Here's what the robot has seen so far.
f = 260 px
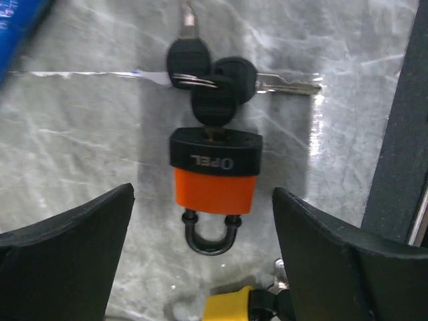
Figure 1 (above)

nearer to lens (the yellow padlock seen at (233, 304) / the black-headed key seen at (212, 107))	the black-headed key
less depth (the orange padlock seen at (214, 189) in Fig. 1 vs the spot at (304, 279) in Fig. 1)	the spot at (304, 279) in Fig. 1
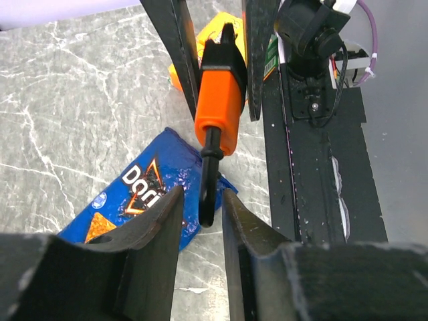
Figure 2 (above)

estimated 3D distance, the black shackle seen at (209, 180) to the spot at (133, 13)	62.7 centimeters
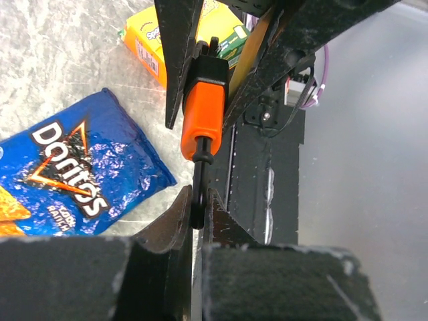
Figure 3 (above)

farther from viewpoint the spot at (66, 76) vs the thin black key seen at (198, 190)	the spot at (66, 76)
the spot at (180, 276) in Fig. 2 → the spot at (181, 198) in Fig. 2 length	30.8 centimeters
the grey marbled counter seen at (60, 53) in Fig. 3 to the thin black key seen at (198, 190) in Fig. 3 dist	40.3 centimeters
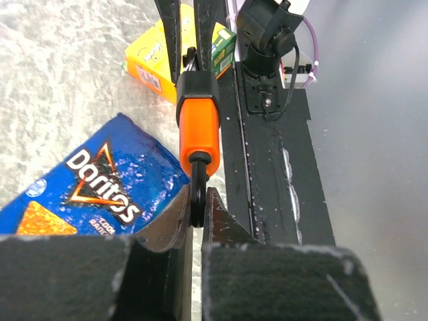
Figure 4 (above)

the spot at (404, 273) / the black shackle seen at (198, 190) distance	41.7 centimeters
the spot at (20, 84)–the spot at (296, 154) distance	50.4 centimeters
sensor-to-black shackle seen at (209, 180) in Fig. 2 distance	11.0 centimeters
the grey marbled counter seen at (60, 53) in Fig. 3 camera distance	39.8 centimeters
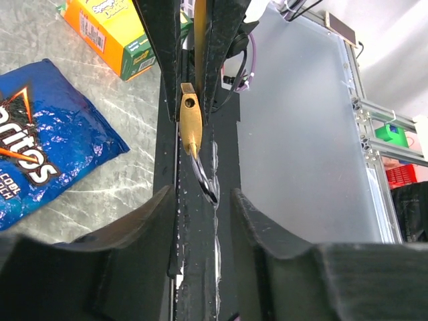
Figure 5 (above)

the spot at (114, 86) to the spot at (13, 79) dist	13.3 centimeters
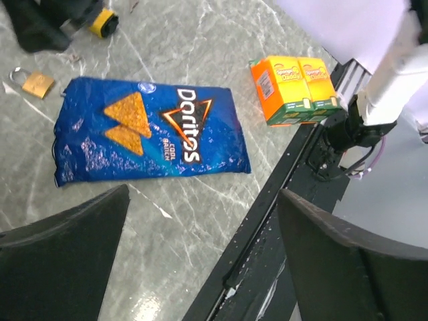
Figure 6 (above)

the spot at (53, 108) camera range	40.3 centimeters
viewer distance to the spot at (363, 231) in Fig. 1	8.9 centimeters
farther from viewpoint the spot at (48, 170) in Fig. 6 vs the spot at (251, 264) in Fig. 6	the spot at (251, 264) in Fig. 6
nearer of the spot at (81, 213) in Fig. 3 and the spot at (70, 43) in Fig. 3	the spot at (81, 213) in Fig. 3
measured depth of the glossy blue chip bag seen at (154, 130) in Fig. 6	41.6 centimeters
